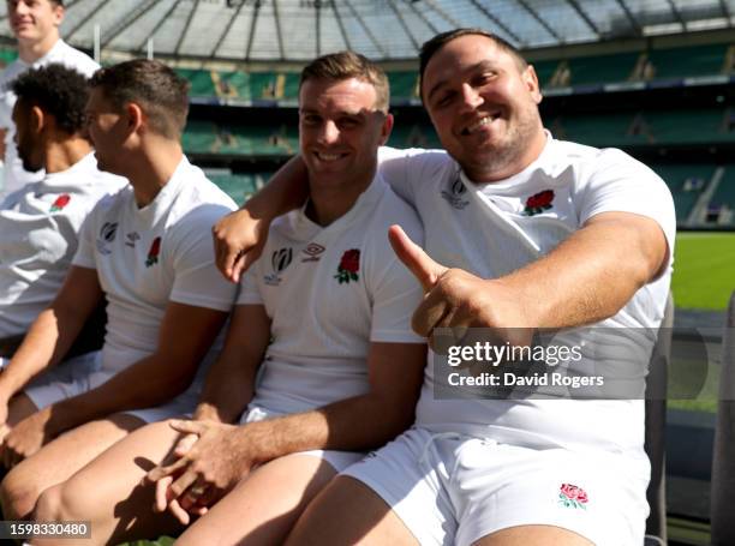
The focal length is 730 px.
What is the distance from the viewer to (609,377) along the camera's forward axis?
178 centimetres

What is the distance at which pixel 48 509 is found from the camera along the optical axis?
199 centimetres

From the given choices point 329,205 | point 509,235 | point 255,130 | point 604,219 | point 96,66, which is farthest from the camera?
point 255,130

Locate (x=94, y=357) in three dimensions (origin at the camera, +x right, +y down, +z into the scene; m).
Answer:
(-1.12, 0.35, 3.00)

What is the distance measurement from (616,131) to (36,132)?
115ft

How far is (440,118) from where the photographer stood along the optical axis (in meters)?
2.11

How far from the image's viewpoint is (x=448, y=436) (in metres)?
1.83

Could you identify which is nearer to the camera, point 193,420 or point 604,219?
point 604,219

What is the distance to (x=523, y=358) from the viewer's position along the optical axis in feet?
5.68

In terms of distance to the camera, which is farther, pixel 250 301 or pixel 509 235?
pixel 250 301

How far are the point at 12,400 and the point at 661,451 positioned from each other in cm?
221

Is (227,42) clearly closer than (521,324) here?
No

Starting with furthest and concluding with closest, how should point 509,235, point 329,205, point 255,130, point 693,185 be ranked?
point 255,130 > point 693,185 > point 329,205 > point 509,235

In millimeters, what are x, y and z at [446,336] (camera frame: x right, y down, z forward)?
(136, 110, 1259)

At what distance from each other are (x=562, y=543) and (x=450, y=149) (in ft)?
3.65

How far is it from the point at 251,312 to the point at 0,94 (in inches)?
111

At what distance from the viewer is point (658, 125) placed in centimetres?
3419

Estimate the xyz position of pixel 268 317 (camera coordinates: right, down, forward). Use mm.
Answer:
(-322, 144, 2365)

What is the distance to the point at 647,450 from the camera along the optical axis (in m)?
2.01

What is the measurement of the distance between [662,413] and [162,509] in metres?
1.37

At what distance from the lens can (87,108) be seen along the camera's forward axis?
2.69 meters

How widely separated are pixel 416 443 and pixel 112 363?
1.32 metres

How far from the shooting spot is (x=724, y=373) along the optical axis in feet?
6.03
